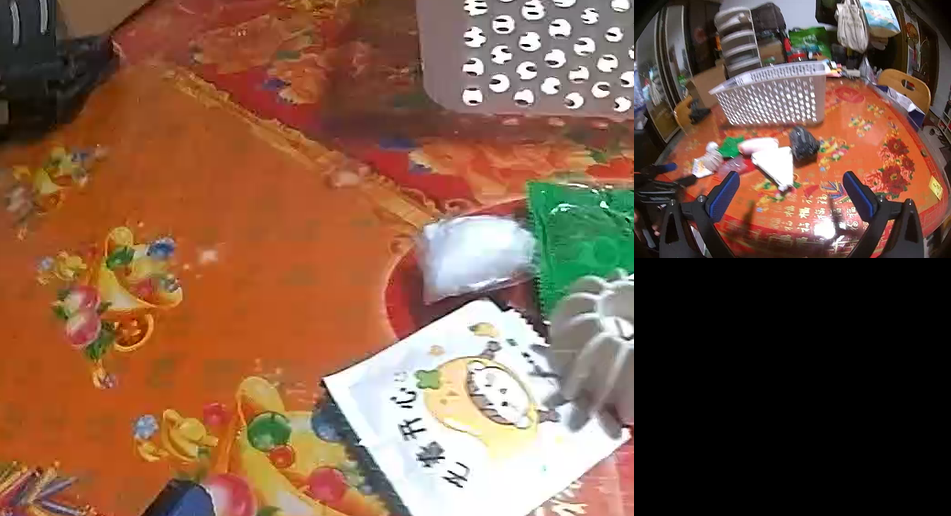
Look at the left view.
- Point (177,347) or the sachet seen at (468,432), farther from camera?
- Point (177,347) is farther.
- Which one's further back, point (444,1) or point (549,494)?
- Point (444,1), I'd say.
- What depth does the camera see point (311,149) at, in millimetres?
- 267 millimetres or so.
